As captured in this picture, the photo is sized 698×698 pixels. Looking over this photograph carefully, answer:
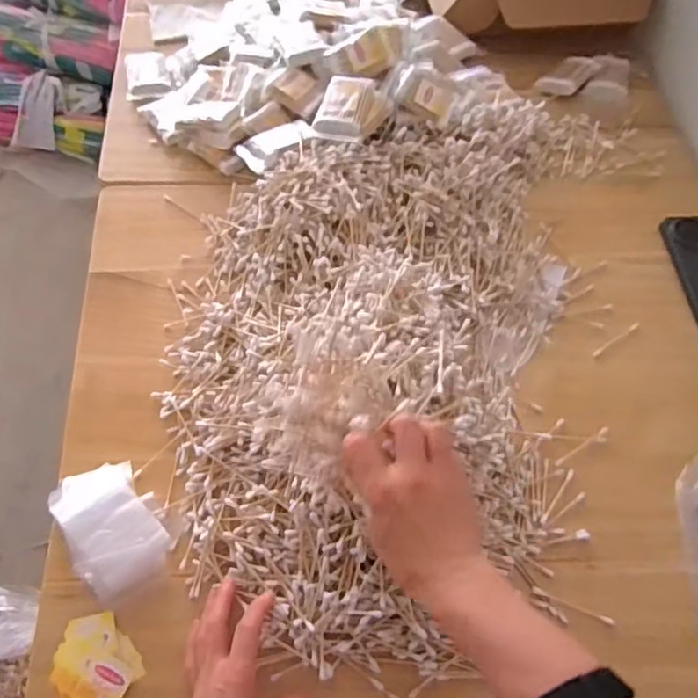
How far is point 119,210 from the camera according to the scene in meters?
0.717

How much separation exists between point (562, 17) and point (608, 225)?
0.325 meters

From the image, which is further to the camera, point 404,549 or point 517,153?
point 517,153

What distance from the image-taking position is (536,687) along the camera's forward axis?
34.9 cm

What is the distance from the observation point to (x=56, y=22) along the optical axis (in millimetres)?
1419

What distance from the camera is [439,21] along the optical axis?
3.048 feet

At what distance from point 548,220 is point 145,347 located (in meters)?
0.469

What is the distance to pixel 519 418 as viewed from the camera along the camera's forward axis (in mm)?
622

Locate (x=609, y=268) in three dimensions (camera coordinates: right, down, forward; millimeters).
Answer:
(268, -76, 729)

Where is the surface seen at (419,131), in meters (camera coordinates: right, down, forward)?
(0.071, -0.239, 0.770)

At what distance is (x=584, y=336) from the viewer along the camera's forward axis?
67.5cm

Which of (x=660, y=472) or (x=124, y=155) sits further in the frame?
(x=124, y=155)

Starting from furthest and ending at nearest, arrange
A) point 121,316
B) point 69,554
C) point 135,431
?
point 121,316 → point 135,431 → point 69,554

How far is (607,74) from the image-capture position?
904 mm

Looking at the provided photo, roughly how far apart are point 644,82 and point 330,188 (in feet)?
1.560

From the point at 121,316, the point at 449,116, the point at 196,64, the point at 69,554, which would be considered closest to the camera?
the point at 69,554

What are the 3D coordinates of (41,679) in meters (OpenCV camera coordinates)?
(-0.253, 0.272, 0.438)

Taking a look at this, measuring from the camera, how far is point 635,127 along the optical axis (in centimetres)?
87.7

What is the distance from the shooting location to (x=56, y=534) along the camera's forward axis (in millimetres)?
497

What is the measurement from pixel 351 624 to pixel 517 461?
0.721 feet

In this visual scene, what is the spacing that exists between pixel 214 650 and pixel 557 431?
373 millimetres

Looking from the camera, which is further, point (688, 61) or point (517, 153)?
point (688, 61)

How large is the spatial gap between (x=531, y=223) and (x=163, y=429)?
468 mm
